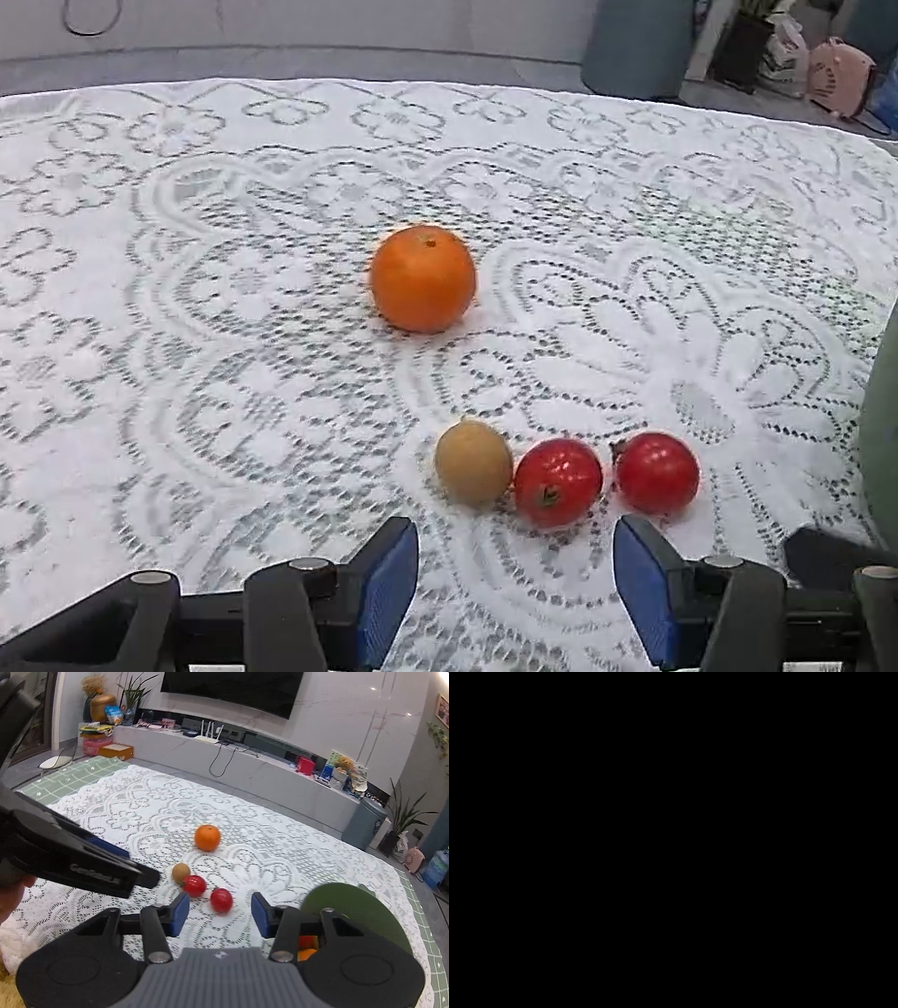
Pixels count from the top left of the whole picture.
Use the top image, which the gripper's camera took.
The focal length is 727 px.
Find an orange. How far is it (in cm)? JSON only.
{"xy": [422, 279], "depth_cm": 27.9}
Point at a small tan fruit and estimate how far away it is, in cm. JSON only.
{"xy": [472, 464], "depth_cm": 23.5}
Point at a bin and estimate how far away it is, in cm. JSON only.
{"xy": [652, 4], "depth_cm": 148.3}
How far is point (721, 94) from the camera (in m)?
1.903
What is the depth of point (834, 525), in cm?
27.5
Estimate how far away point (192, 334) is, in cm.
26.9
